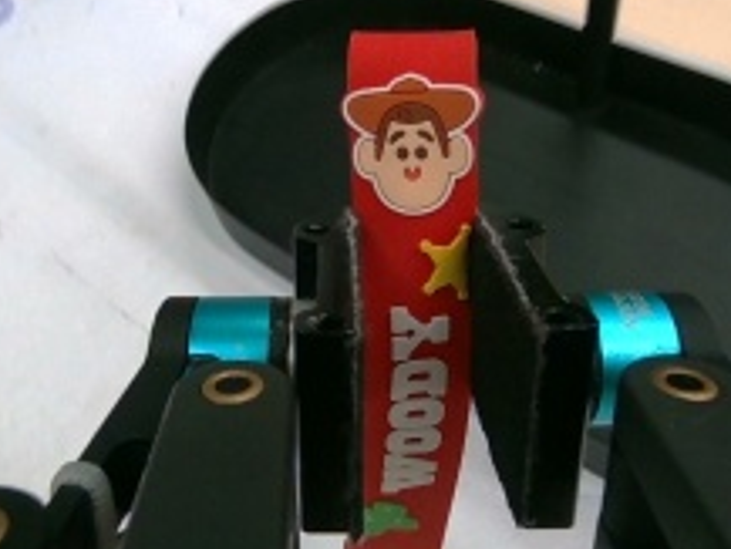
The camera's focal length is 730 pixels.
Point (375,139) appears at a camera distance of 8.9 centimetres.
Comparing point (311,473) with point (79,35), the nearer to the camera is point (311,473).
Measured from the camera, point (466,146) is 9.0 centimetres away.
The distance from the camera to point (328,517) is 8.2 centimetres.
Depth-wise, of point (180,28) and point (645,365), the nearer is point (645,365).
